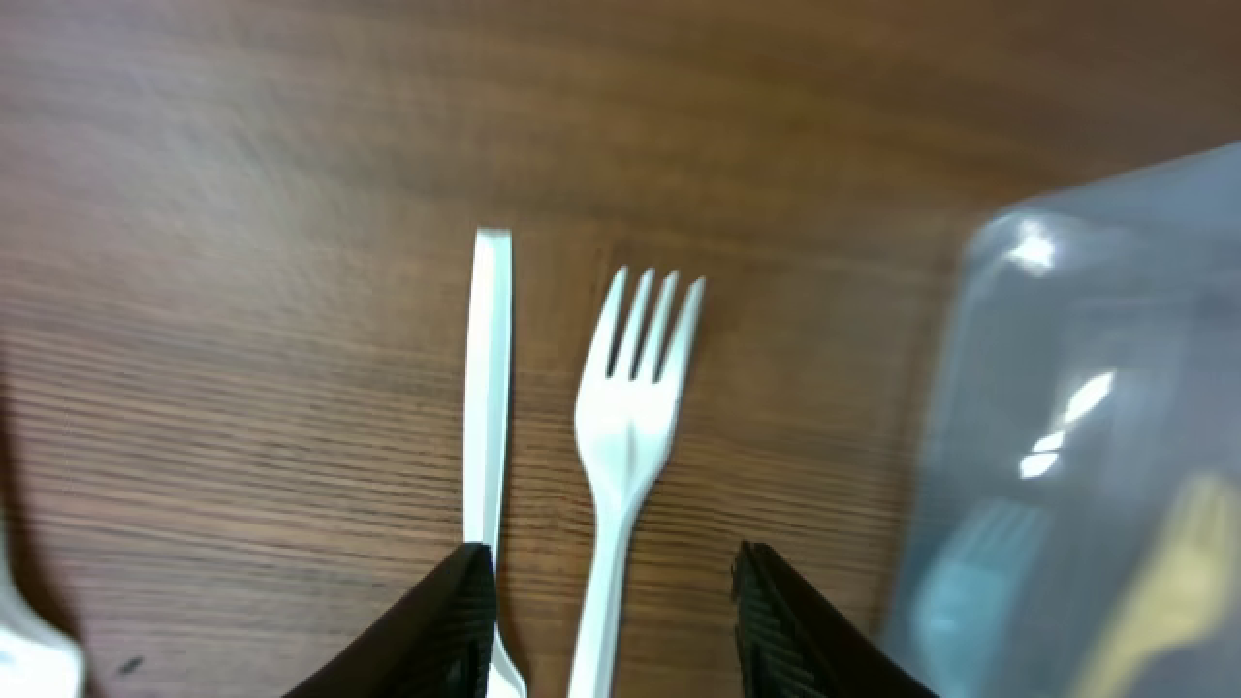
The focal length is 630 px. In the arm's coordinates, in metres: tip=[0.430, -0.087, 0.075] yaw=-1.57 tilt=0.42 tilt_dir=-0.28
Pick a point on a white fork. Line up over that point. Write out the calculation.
White fork: at (627, 394)
Going straight down, the gripper lands at: (584, 459)
Gap right in the image ≈ 0.011 m
Gap up in the image ≈ 0.018 m
Image right, in the arm's axes = (cos(yaw), sin(yaw)) = (cos(-1.57), sin(-1.57)) = (0.001, -1.000)
Image up, in the arm's axes = (-sin(yaw), cos(yaw)) = (1.000, 0.001)
Move = gap right * image right + gap up * image up = 0.011 * (0.001, -1.000) + 0.018 * (1.000, 0.001) = (0.018, -0.011) m
Goal = tip + move = (0.430, -0.087) + (0.018, -0.011) = (0.448, -0.098) m
Distance to move = sqrt(0.018^2 + (-0.011)^2) = 0.021 m
Lined up to begin with (within 0.02 m)? 0.021 >= 0.02, so no
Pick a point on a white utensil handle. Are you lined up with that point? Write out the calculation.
White utensil handle: at (613, 526)
Going straight down, the gripper lands at: (584, 459)
Gap right in the image ≈ 0.008 m
Gap up in the image ≈ -0.019 m
Image right, in the arm's axes = (cos(yaw), sin(yaw)) = (cos(-1.57), sin(-1.57)) = (0.001, -1.000)
Image up, in the arm's axes = (-sin(yaw), cos(yaw)) = (1.000, 0.001)
Move = gap right * image right + gap up * image up = 0.008 * (0.001, -1.000) + (-0.019) * (1.000, 0.001) = (-0.019, -0.008) m
Goal = tip + move = (0.430, -0.087) + (-0.019, -0.008) = (0.411, -0.095) m
Distance to move = sqrt((-0.019)^2 + (-0.008)^2) = 0.021 m
Lined up (within 0.02 m)? 0.021 >= 0.02, so no
